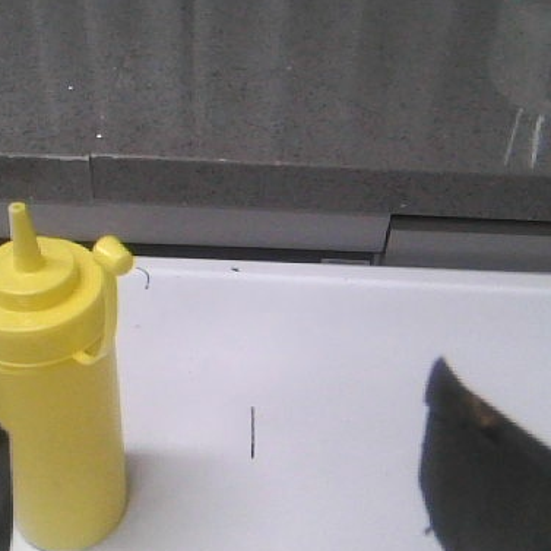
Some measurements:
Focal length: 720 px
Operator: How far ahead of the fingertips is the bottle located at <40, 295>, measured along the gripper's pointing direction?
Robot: About 15.8 cm.
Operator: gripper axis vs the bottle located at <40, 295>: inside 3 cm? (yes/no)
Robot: No.
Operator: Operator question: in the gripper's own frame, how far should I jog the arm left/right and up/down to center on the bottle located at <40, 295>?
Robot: Left: 6.5 cm, down: 4.5 cm.
